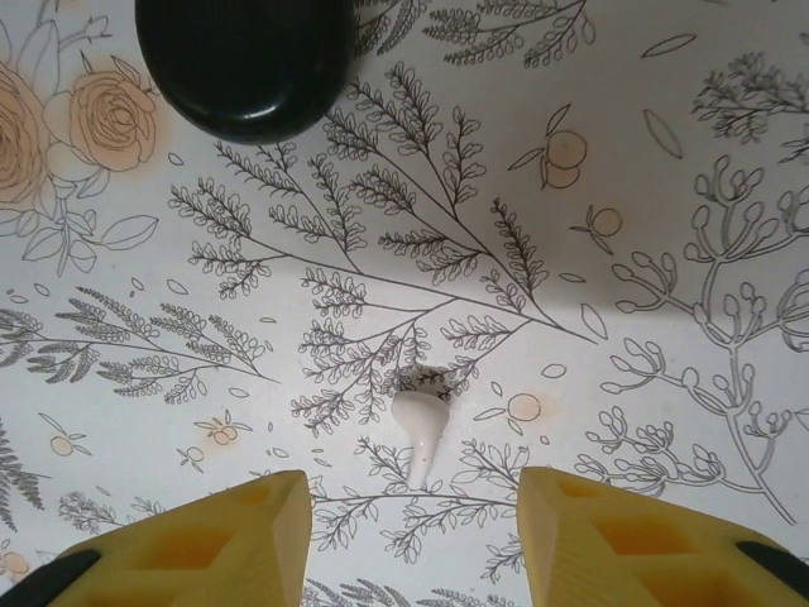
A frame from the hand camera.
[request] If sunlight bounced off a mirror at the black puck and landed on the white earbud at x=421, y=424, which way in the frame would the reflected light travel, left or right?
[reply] right
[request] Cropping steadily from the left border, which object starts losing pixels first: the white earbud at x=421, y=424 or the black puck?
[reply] the black puck
